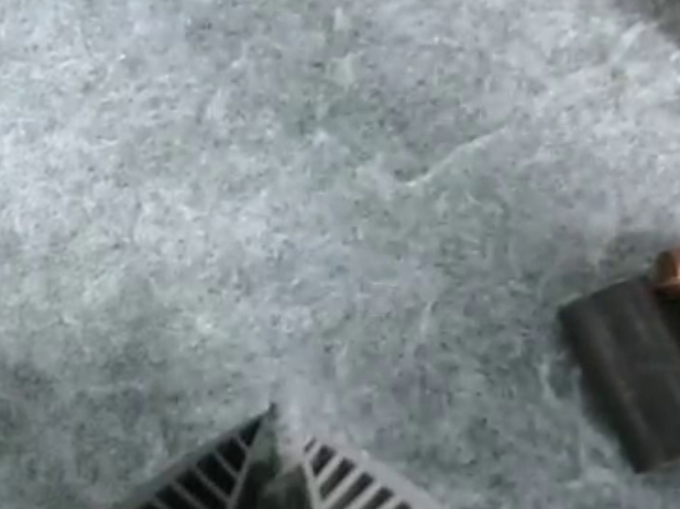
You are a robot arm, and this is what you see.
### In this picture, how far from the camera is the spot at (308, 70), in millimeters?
181 mm, roughly.

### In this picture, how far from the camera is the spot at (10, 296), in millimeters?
163 mm, roughly.

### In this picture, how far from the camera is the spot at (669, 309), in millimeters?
161 mm, roughly.

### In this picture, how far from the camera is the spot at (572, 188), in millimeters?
174 mm, roughly.

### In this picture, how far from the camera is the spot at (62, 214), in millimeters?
169 mm, roughly.

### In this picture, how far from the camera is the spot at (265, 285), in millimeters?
165 mm, roughly.

